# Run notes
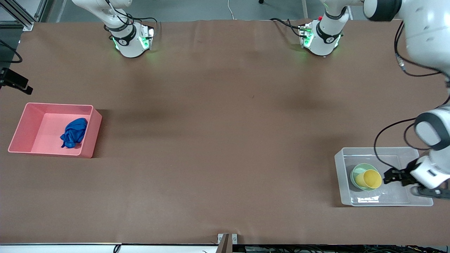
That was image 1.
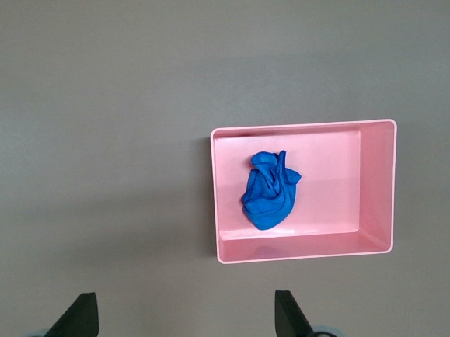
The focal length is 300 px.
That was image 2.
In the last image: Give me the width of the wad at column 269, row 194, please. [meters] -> 0.099
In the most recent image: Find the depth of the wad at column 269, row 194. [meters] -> 0.582
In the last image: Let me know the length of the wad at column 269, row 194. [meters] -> 0.160
